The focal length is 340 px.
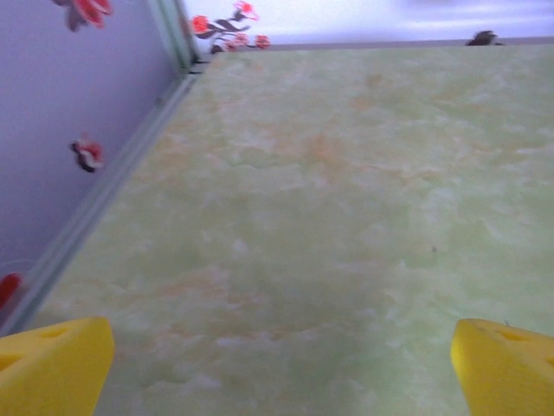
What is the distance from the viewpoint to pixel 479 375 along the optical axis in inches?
3.23

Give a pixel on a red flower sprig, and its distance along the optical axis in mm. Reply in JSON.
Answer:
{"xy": [227, 21], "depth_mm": 472}

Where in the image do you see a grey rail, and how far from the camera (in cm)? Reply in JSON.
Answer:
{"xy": [113, 185], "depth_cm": 33.7}

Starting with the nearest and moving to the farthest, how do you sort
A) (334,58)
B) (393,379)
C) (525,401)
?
(525,401)
(393,379)
(334,58)

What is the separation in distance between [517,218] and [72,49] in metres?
0.427

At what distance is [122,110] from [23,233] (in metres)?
0.184

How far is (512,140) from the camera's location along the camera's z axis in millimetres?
286

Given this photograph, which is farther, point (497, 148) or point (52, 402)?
point (497, 148)

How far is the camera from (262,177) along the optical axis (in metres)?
0.300

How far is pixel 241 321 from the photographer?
0.710 feet

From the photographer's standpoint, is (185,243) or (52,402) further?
(185,243)

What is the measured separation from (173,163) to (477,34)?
0.390m

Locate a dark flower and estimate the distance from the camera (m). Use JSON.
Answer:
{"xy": [485, 39], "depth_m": 0.409}

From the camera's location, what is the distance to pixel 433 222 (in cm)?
24.5

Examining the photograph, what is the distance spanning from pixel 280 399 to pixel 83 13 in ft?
1.336

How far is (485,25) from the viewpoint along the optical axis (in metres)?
0.400

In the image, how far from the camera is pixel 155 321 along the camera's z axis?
0.736 feet

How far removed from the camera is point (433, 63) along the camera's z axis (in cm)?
38.2

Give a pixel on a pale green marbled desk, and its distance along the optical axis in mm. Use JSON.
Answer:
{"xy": [329, 199], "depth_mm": 272}

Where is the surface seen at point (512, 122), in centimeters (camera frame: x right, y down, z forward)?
(21.1, -7.6, 30.2)

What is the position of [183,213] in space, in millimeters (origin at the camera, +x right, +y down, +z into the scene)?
(-78, 5, 285)

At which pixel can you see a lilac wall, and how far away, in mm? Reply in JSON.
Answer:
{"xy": [61, 78], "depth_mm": 334}
